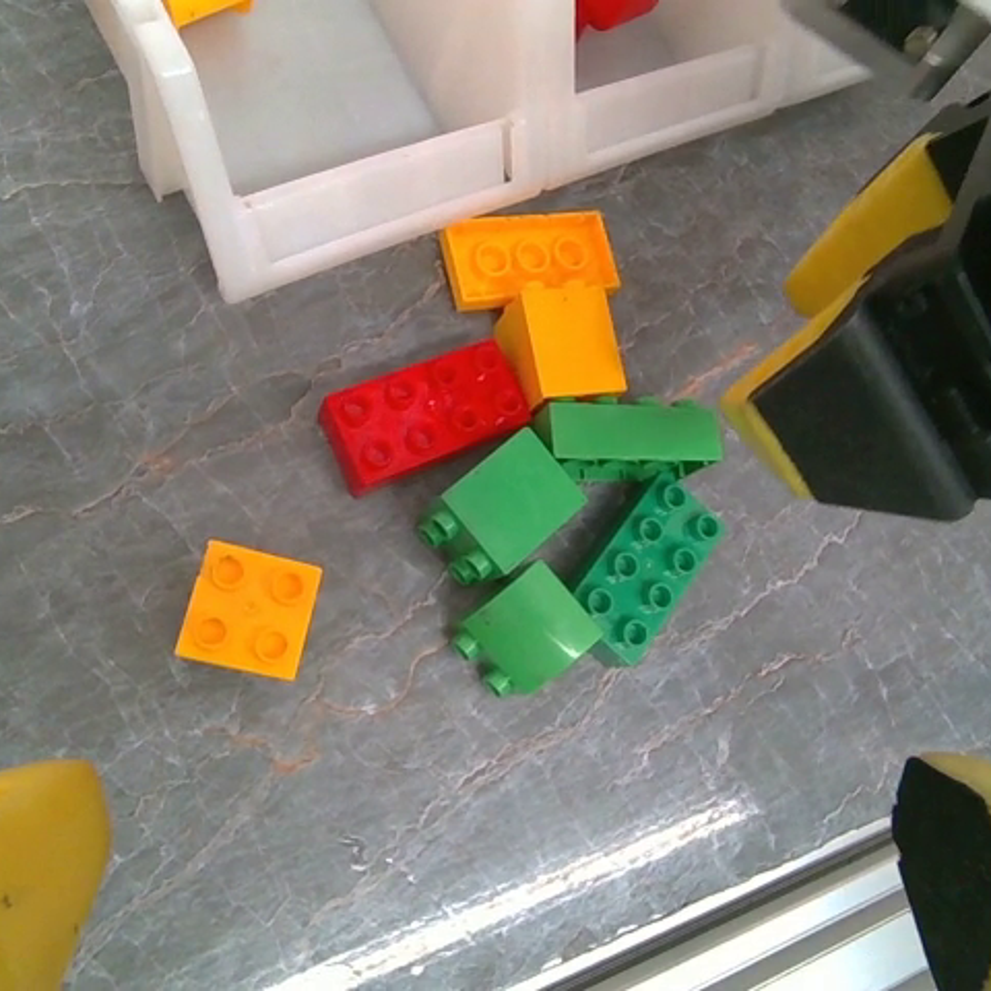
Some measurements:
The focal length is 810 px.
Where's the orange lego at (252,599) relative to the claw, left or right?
left
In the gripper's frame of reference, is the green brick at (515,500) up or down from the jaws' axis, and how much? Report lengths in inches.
1.6 inches down
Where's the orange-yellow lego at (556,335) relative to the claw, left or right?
right
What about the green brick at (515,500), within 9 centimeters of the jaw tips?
no
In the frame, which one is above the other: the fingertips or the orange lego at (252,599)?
the orange lego at (252,599)
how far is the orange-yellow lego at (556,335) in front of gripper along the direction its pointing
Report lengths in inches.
7.9 inches
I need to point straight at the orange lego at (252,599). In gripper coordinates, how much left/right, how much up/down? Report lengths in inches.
2.5 inches to the left; 1.8 inches down
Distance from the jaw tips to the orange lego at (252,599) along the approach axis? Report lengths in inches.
4.4 inches
